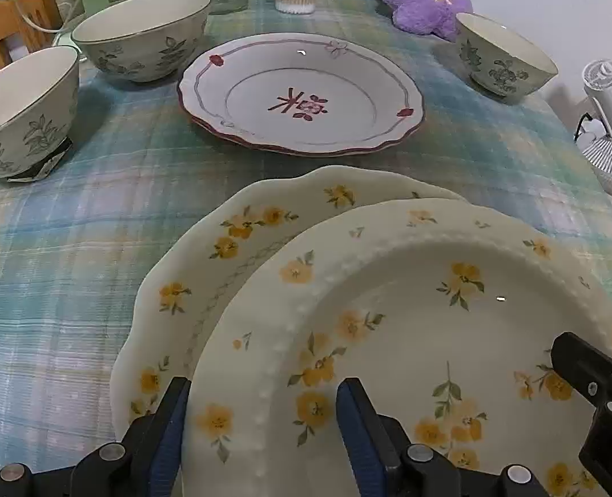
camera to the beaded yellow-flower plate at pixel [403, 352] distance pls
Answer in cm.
13.4 centimetres

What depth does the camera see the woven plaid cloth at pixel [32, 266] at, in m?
0.169 metres

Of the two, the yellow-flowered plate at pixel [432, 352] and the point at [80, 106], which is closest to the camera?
the yellow-flowered plate at pixel [432, 352]

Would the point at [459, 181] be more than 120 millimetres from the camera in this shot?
yes

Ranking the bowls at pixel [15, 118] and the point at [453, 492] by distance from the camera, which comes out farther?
the bowls at pixel [15, 118]

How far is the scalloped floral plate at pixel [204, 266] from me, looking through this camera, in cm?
14.8 centimetres

